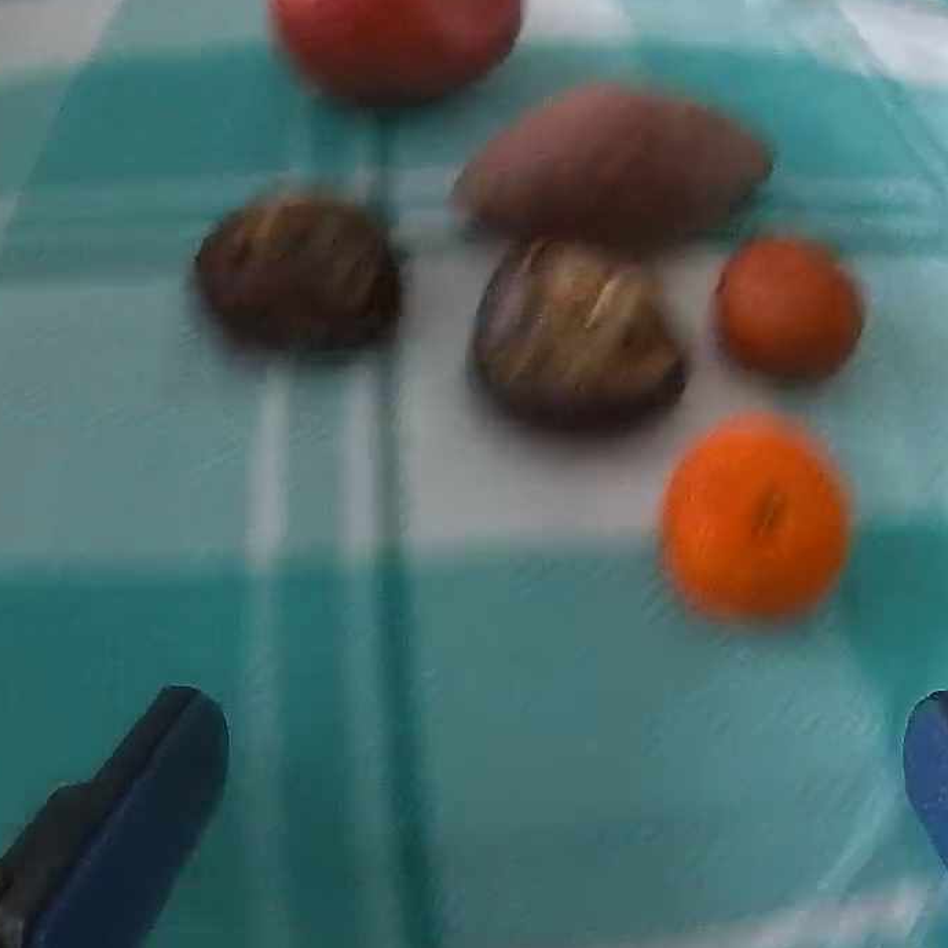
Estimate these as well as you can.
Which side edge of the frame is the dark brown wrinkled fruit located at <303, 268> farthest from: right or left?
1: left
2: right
2
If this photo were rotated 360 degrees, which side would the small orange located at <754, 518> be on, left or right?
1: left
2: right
2
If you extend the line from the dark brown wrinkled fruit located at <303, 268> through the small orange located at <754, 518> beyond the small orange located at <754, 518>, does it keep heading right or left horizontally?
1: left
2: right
2
